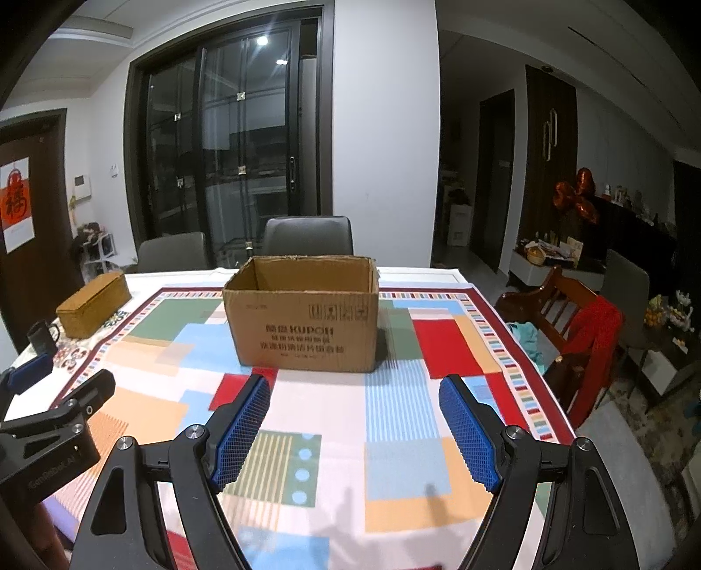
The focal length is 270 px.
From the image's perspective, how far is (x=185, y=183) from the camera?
1480 mm

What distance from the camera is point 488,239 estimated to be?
293.0 cm

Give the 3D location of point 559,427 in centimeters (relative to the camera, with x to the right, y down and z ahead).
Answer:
(31.8, 19.4, 29.5)

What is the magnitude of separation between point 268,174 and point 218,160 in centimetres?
37.5

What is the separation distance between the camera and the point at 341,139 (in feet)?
4.144

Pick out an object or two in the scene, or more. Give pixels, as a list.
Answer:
- wooden chair [565, 316]
- red garment [594, 347]

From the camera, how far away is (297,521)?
216mm

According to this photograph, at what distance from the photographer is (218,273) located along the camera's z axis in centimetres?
82.0

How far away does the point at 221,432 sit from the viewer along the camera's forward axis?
0.072m

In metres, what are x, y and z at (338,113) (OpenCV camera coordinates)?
(-0.086, -1.005, 1.191)

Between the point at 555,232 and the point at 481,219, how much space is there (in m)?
1.155

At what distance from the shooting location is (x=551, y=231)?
209.4 centimetres

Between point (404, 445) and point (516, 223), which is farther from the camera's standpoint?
point (516, 223)

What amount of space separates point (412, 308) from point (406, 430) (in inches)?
13.07

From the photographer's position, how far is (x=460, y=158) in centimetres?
330.2

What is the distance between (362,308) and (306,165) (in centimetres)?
136.1

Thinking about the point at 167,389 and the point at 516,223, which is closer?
the point at 167,389

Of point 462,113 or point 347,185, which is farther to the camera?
point 462,113
